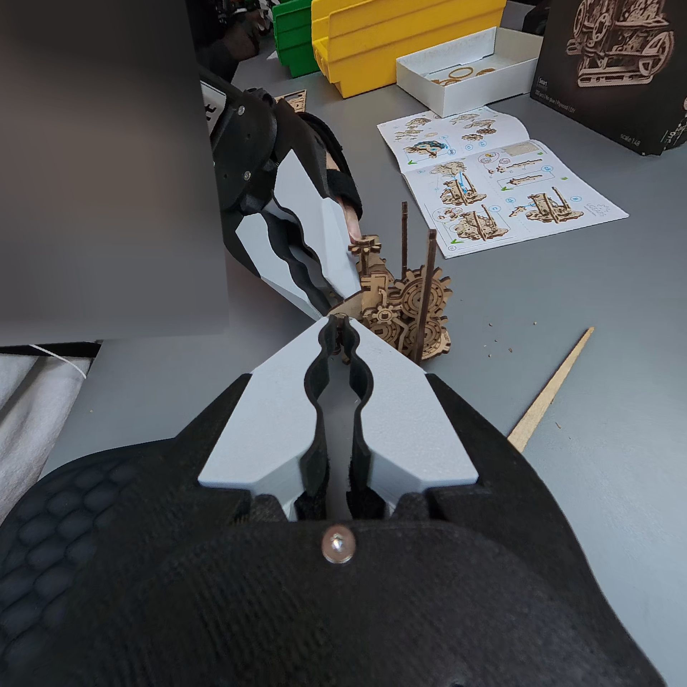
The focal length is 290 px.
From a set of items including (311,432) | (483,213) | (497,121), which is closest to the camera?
(311,432)

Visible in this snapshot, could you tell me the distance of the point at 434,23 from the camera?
1.452 feet

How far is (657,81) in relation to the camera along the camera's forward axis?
23.6 centimetres

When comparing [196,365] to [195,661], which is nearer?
[195,661]

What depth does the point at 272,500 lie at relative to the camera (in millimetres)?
60

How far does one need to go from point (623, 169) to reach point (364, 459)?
0.357 m

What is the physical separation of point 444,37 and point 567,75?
0.260 m

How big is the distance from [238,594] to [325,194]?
162mm

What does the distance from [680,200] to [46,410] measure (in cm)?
50.6

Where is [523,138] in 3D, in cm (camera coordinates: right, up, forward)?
(19.6, 22.3, 31.4)

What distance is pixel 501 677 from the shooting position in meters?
0.037

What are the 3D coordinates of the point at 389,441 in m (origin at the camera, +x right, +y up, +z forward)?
(0.012, -0.025, 0.073)

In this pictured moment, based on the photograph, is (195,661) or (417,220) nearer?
(195,661)

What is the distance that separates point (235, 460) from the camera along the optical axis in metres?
0.068

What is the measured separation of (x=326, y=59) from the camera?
474mm

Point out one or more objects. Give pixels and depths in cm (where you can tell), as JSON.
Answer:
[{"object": "white tray", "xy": [464, 74]}, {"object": "pale wooden strip", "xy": [550, 390], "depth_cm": 15.9}, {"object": "open instruction booklet", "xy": [494, 178], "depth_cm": 28.3}, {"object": "model", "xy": [405, 308], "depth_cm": 14.2}]

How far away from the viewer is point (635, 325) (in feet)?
0.571

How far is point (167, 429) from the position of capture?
194mm
